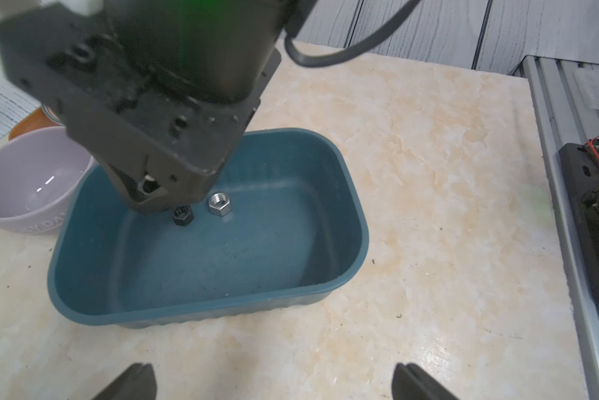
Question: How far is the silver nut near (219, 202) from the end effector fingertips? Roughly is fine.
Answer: 21 cm away.

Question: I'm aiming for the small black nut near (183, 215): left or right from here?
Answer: I'd say left.

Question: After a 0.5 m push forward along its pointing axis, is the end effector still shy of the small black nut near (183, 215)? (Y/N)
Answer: N

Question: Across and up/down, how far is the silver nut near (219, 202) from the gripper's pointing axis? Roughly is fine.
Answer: Aligning the claw with the silver nut near (219, 202) in the gripper's own frame takes 5 cm to the left and 2 cm down.

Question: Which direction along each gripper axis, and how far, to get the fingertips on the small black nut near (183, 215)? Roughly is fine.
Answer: You'd move 9 cm to the left, 3 cm down and 19 cm forward.

